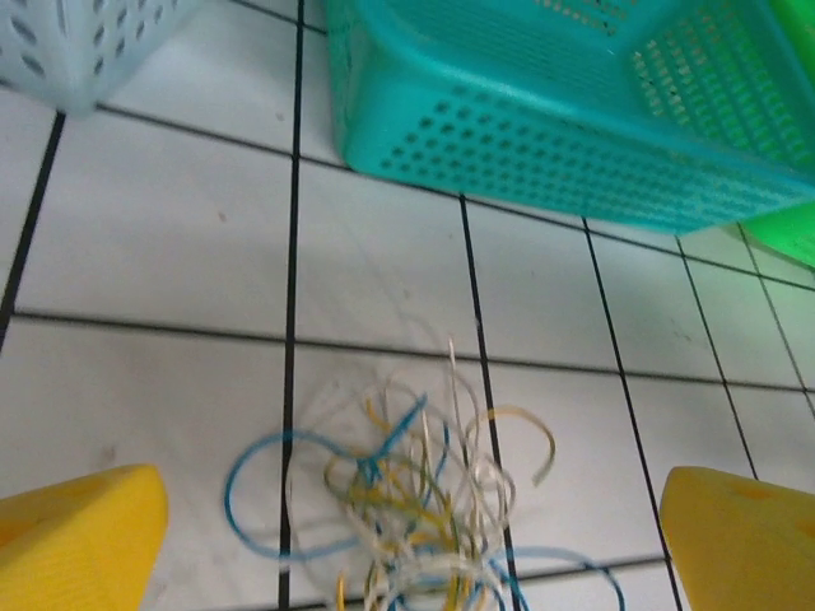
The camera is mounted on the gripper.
If you stood behind the camera looking the way it points, which hand would be on the side of the green basket at (787, 232): left or right? right
Which image half, left or right, should the arm drop a lid in so it is on the other side from the part of the green basket at (787, 232)? left
